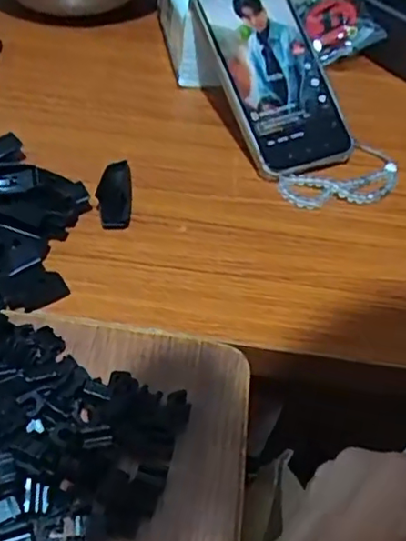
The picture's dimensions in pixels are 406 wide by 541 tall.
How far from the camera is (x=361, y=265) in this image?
0.418m

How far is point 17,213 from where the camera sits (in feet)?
1.214

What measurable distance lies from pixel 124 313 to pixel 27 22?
372mm

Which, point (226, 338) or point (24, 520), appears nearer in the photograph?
point (24, 520)

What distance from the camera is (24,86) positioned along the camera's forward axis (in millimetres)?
518

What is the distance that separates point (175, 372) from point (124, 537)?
9.8 cm

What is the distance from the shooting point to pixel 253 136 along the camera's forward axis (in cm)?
46.8

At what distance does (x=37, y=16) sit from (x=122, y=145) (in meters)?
0.229

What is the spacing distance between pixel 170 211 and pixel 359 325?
0.153 meters

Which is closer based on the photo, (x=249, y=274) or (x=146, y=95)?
(x=249, y=274)

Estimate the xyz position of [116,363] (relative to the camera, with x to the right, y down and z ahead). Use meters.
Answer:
(-0.051, 0.055, 0.337)

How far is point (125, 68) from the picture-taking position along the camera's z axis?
1.788ft

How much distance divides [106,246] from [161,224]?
45mm

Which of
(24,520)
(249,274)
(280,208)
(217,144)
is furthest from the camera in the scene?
(217,144)

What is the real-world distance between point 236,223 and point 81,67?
225mm

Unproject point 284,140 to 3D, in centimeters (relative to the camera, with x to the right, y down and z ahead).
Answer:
(6.1, -9.8, 47.1)

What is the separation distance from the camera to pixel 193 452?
31.1cm

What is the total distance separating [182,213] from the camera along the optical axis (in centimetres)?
43.3

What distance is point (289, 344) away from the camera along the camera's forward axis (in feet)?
1.196

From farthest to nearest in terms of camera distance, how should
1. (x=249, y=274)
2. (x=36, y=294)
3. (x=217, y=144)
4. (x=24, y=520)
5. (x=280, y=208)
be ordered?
(x=217, y=144) → (x=280, y=208) → (x=249, y=274) → (x=36, y=294) → (x=24, y=520)

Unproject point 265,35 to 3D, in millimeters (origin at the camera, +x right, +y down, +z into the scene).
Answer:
(47, -183, 492)

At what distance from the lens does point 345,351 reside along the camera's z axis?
36.8 cm

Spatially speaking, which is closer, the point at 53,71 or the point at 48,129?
the point at 48,129
